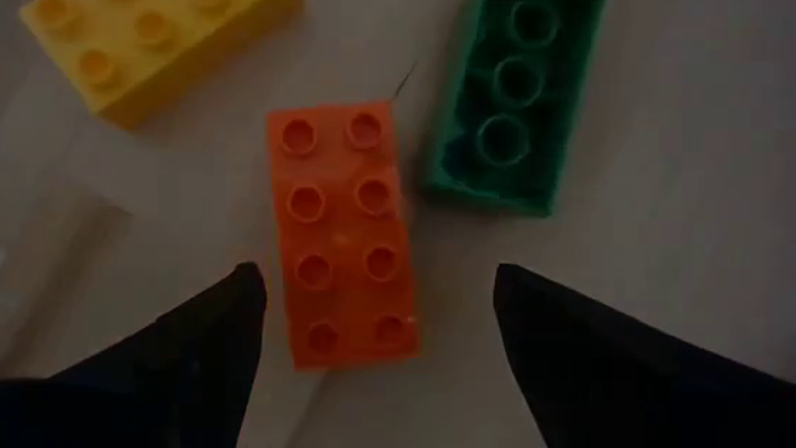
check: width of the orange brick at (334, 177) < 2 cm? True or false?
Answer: False
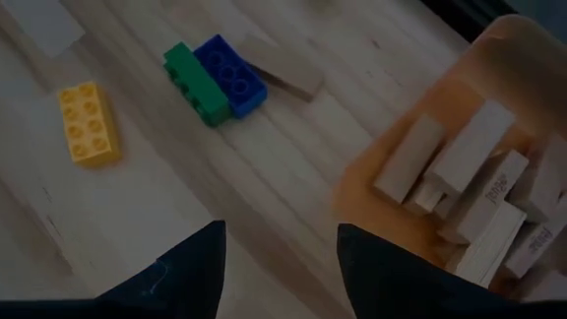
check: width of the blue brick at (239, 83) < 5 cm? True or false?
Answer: True
